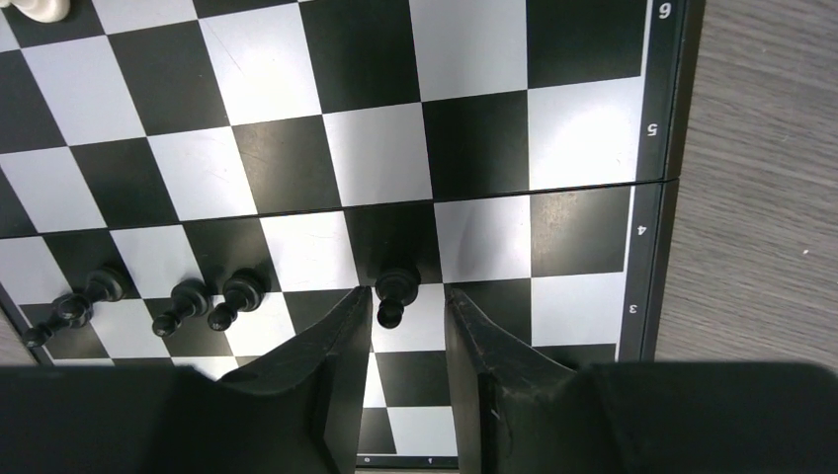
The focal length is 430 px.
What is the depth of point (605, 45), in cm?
11.8
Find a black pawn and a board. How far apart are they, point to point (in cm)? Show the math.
Black pawn: at (396, 283), depth: about 15.1 cm
Board: at (297, 140), depth: about 13.9 cm
Gap across the image: about 5.7 cm
Depth gap = 15.1 - 13.9 = 1.2 cm
Distance = sqrt(gap across the image^2 + depth gap^2) = sqrt(5.7^2 + 1.2^2) = 5.8 cm
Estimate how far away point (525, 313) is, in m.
0.160
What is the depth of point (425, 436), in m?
0.196
